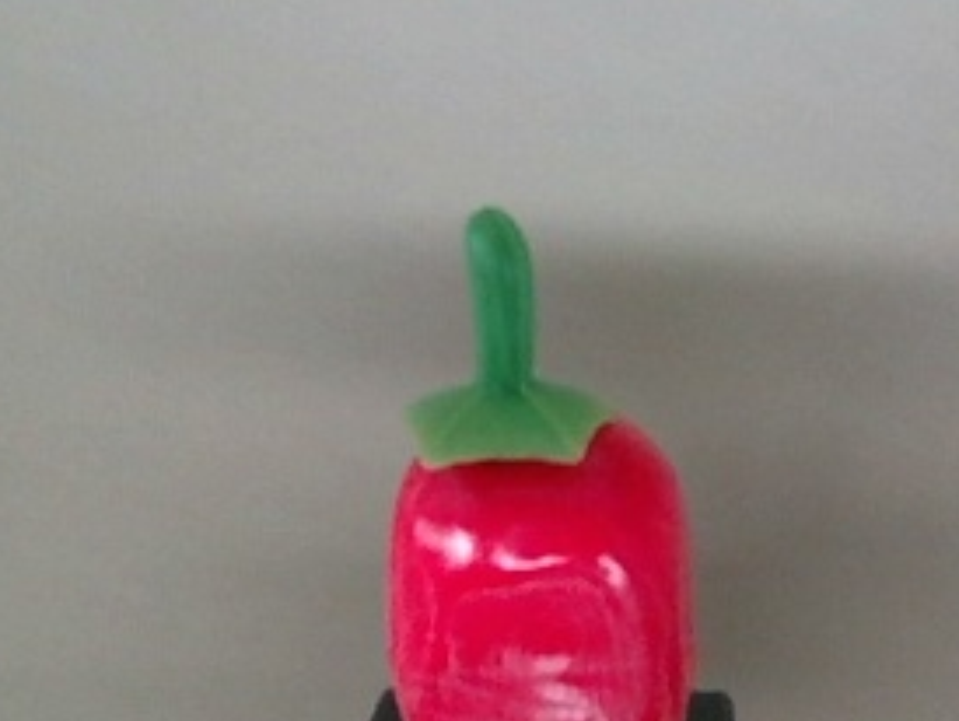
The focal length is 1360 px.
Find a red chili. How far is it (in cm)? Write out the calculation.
Location: (544, 652)
Opposite edges: (393, 645), (691, 645)
Apparent span = 691 − 393 = 298 px
Actual span ≈ 3.1 cm
Depth = focal length × actual span ÷ apparent span = 1360 × 3.1 ÷ 298 = 14.1 cm
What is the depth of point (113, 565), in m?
0.328
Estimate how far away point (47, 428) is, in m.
0.324
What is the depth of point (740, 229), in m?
0.311
